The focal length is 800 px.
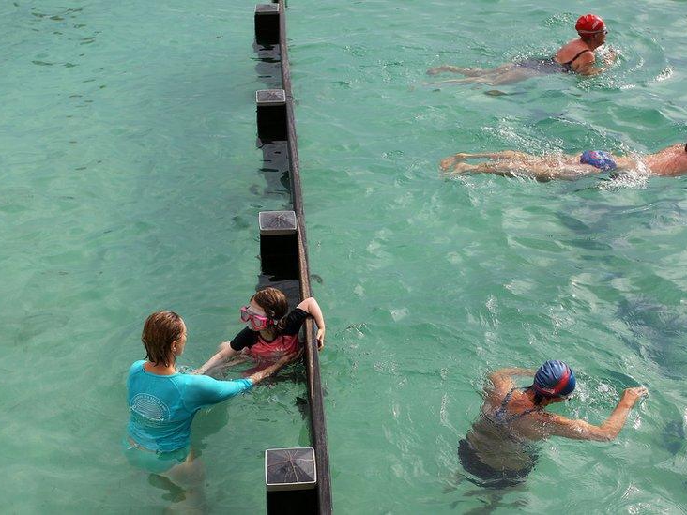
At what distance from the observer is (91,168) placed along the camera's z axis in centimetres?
915

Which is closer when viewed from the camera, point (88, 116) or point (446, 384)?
point (446, 384)

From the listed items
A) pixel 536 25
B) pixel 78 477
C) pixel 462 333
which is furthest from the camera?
pixel 536 25

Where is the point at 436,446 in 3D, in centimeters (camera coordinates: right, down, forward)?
(65, 133, 560)

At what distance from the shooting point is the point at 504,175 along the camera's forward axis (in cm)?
877

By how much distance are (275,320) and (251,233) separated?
2.55 meters

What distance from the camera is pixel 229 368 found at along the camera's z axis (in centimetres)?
580

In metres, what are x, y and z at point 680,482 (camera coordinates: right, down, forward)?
(2.23, 1.49, 5.35)

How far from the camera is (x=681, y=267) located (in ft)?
24.4

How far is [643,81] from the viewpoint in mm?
11220

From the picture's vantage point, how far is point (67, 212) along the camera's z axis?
829 cm

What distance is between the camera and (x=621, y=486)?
5347 millimetres

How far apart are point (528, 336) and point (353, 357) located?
1.45 m

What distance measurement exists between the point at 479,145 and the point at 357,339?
152 inches

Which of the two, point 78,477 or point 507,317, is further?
point 507,317

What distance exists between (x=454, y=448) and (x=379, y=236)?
9.33ft

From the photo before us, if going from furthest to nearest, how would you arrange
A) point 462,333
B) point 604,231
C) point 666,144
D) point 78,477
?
point 666,144 > point 604,231 > point 462,333 > point 78,477

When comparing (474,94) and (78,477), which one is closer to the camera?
(78,477)

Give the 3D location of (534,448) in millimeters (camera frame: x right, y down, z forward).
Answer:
(1270, 1275, 5353)

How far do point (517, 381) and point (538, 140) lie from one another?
4.26 meters

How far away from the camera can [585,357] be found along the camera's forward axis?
629 cm

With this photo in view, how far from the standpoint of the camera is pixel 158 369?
4.64 metres

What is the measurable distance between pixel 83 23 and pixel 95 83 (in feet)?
9.26
